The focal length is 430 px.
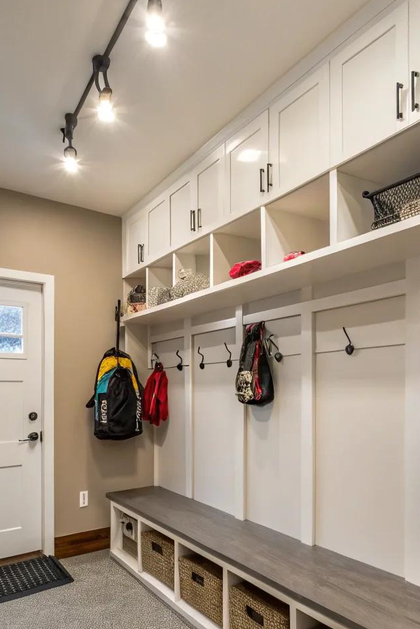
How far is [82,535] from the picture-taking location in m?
3.28

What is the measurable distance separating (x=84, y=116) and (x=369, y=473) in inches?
93.2

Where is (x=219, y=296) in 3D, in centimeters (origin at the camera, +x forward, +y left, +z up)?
(263, -6, 9)

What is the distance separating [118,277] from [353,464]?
2.57m

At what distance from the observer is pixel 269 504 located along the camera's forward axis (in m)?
2.41

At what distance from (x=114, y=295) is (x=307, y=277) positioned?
2.03m

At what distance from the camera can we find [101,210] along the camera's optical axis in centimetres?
380

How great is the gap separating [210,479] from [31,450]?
1.43m

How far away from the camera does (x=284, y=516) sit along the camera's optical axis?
7.59 feet

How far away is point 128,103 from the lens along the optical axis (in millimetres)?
2428

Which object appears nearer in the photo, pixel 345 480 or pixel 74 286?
pixel 345 480

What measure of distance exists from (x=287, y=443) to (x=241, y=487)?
472 millimetres

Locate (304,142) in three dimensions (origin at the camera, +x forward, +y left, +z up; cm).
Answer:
(204, -42, 74)

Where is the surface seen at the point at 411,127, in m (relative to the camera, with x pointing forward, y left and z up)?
(1.60, -0.70, 0.63)

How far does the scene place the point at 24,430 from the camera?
3268 mm

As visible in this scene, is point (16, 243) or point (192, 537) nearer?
point (192, 537)

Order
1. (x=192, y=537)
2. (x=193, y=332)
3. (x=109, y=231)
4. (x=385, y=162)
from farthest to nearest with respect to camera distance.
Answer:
(x=109, y=231) → (x=193, y=332) → (x=192, y=537) → (x=385, y=162)

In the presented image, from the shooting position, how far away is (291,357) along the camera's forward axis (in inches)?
96.2

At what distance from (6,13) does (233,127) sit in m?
1.11

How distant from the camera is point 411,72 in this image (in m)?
1.61

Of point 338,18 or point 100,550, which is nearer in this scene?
point 338,18

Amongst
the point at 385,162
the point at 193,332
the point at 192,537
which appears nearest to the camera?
the point at 385,162

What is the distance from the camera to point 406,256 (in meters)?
1.88
